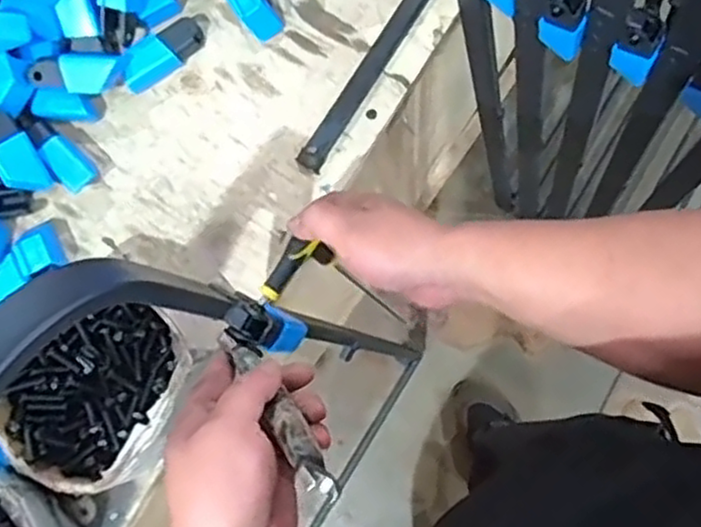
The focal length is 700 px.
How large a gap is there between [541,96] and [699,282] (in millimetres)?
423

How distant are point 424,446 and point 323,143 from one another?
85.5 cm

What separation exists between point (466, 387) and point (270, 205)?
32.19 inches

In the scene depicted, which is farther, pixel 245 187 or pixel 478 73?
pixel 478 73

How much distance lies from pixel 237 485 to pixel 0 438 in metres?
0.30

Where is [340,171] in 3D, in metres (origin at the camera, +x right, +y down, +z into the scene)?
(-0.008, -0.088, 0.664)

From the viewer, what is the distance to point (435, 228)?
47.3cm

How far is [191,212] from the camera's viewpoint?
676 mm

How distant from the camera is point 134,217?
0.69 metres

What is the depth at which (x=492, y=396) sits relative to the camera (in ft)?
4.43

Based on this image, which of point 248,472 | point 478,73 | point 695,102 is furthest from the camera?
point 478,73

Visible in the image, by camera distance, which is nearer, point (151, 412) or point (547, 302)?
point (547, 302)

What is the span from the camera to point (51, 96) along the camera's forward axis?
0.68 meters

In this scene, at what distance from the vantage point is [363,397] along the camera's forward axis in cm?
137.4

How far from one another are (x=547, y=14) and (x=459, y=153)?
842mm

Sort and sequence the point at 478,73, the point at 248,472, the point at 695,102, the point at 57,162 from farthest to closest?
the point at 478,73
the point at 57,162
the point at 695,102
the point at 248,472

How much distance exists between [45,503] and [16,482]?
0.03 meters

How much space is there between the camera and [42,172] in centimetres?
66.2

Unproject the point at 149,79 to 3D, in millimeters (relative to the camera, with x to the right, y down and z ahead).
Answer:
(-194, -180, 683)

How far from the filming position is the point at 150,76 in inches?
26.83

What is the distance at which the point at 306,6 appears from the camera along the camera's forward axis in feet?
2.24

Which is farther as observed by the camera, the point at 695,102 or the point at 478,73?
the point at 478,73

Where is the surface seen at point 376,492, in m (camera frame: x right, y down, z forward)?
(0.054, 0.426, 1.368)
